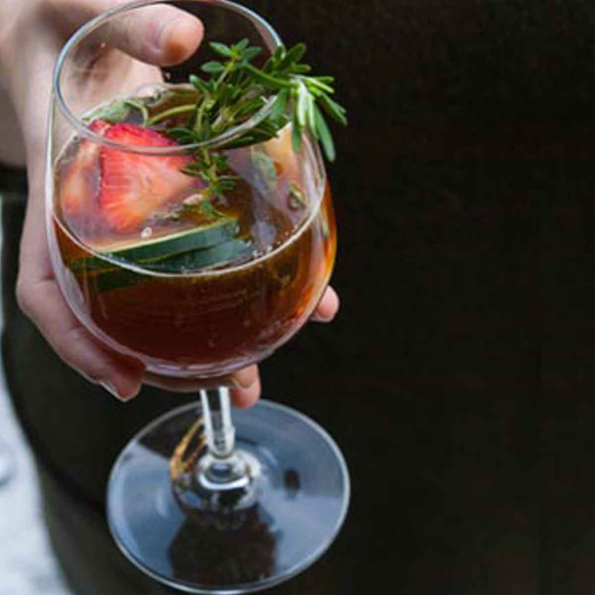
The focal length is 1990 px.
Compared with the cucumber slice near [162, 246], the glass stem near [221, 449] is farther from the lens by 0.138 m.
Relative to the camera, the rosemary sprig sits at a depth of 0.522 m.
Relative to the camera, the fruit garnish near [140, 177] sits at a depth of 0.529 m.
